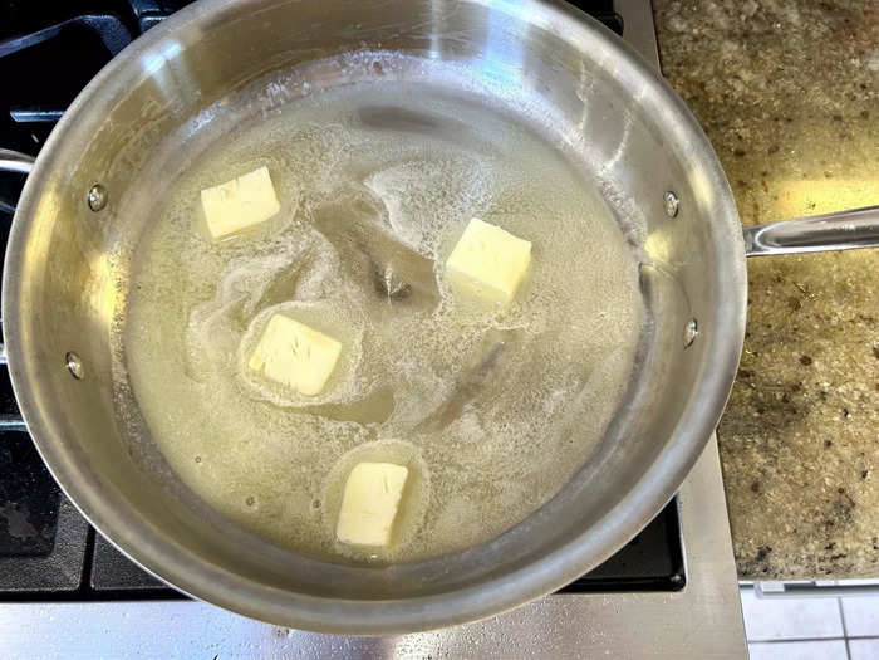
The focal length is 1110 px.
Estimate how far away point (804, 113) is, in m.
0.519
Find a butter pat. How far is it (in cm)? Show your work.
Location: (295, 355)
Opposite edges: (259, 341), (332, 370)
Size in the image = √((332 − 259)² + (370 − 341)²) = 79 px
Actual size ≈ 3.4 cm
Distance = focal length × actual size ÷ size in the image = 1110 × 3.4 ÷ 79 = 47.8 cm
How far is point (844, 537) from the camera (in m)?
0.452
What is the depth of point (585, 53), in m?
0.498
